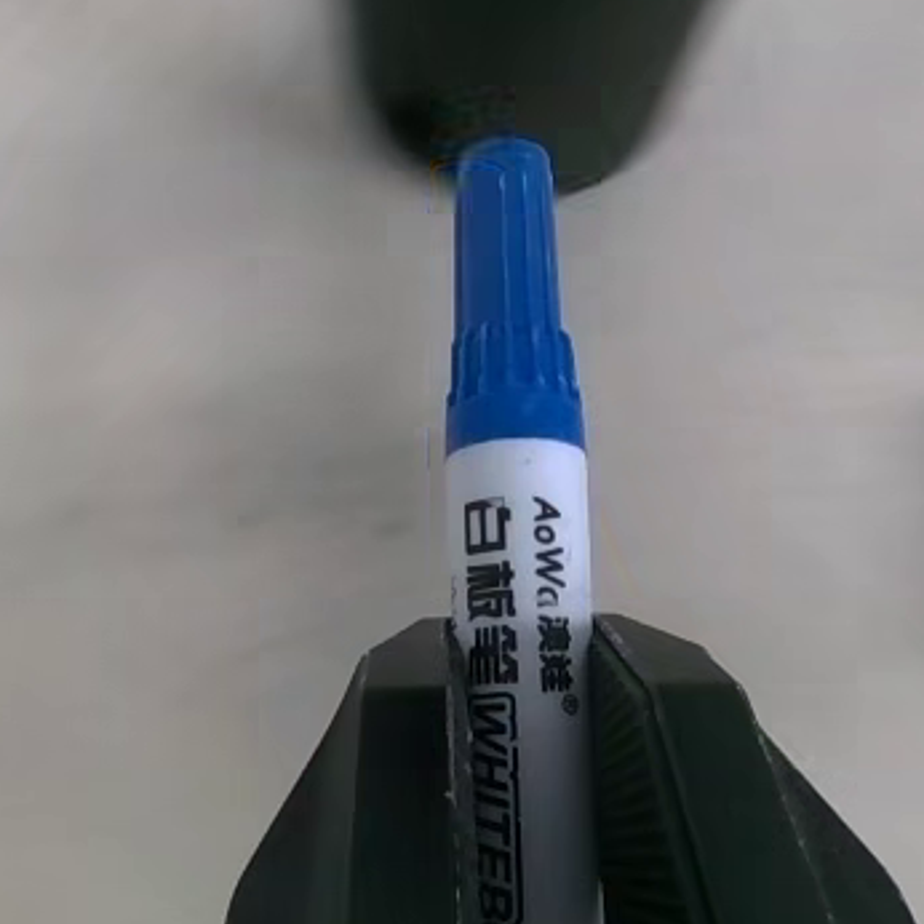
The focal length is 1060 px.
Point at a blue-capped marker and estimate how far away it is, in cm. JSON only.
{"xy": [511, 340], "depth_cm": 10.3}
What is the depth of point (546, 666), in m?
0.09
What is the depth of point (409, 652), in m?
0.09
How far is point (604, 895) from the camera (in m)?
0.09
